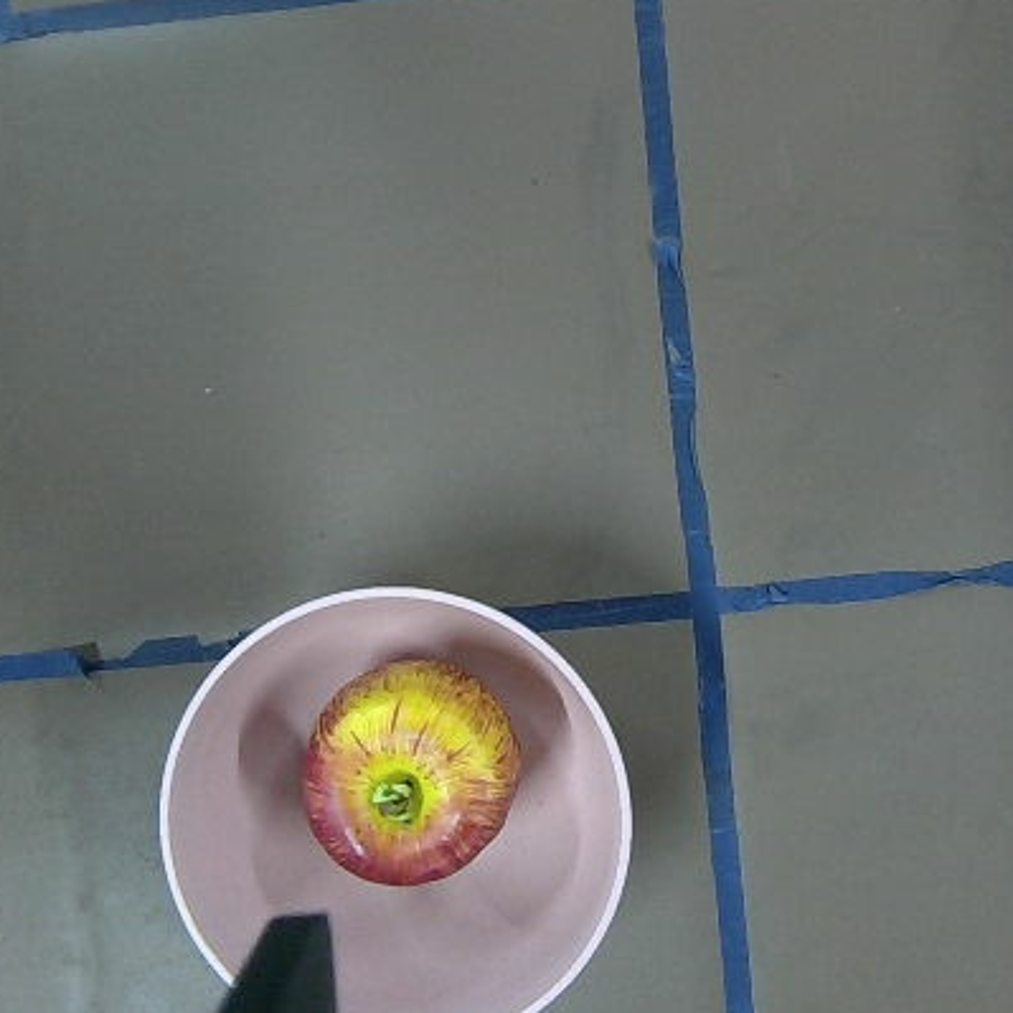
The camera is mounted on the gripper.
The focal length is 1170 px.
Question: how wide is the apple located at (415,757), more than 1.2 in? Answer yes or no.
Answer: Yes

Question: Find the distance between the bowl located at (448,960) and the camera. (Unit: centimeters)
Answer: 40.9 cm

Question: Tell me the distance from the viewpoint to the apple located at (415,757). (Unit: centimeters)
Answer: 37.3 cm

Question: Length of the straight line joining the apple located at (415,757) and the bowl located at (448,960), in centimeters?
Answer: 8.7 cm

